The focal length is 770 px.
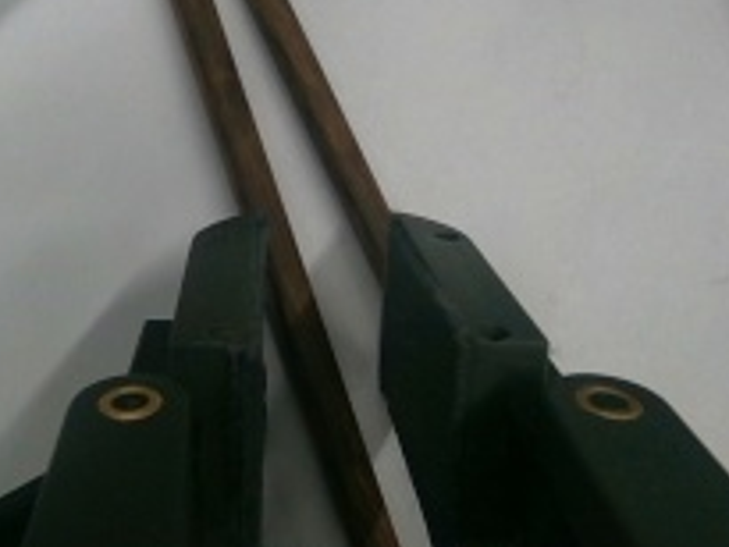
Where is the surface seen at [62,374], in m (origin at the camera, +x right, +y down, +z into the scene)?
(-0.042, 0.014, 0.104)

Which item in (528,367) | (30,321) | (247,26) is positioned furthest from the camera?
(247,26)

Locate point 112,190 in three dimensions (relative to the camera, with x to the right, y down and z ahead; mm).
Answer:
(-39, -13, 115)

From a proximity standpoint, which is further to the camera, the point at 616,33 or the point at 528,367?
the point at 616,33

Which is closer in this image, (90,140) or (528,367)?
(528,367)

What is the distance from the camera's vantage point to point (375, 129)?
130 millimetres

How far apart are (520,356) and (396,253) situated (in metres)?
0.021

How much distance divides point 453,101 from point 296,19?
0.100 feet

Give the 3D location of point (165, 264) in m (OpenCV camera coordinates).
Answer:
(-0.030, -0.001, 0.113)

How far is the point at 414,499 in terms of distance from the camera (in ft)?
0.356

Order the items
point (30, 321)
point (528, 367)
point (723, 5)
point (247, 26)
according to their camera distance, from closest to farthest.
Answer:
point (528, 367) < point (30, 321) < point (247, 26) < point (723, 5)

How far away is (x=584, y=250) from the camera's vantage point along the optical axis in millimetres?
130

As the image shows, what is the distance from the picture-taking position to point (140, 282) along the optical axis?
111 millimetres

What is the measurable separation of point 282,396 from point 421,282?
36mm

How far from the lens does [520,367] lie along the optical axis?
0.245ft

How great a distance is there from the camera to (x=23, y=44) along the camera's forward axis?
0.121 m

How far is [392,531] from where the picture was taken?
10.6 cm

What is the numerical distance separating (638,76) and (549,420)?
9.4 centimetres

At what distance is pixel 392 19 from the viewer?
0.139 meters

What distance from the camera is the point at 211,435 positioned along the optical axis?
0.071m
